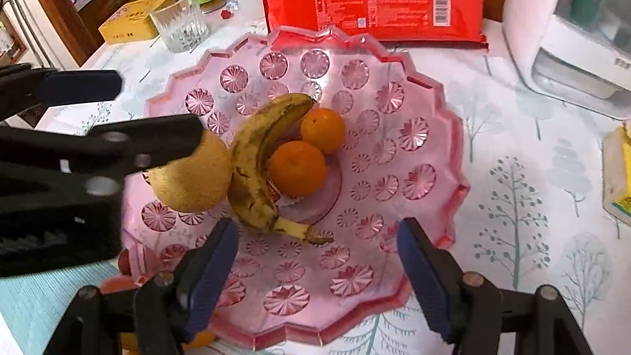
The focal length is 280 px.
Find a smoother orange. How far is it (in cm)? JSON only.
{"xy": [296, 163], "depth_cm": 22.1}
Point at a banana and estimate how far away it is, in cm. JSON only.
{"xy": [255, 142], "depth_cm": 24.3}
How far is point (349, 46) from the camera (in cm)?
26.2
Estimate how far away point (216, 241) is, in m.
0.10
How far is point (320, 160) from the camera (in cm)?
22.6
